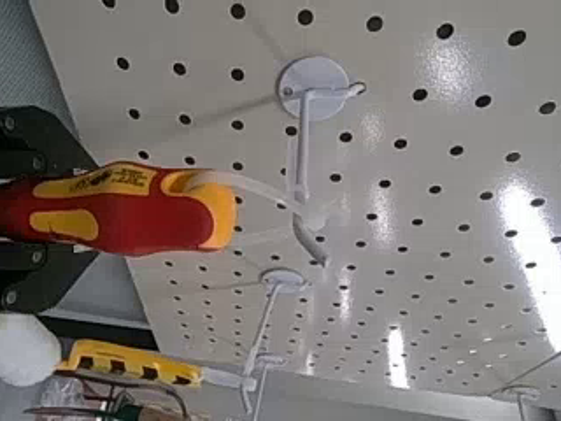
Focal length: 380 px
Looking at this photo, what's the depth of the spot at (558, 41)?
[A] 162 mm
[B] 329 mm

A

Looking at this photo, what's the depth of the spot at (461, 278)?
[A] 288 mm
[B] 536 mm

A

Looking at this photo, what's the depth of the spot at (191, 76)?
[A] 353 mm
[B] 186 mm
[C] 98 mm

B

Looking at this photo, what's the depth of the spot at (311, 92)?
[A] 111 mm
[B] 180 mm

B

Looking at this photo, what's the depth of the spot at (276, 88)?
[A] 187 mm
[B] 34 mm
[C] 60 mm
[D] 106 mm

A

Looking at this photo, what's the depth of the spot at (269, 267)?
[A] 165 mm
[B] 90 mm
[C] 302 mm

C

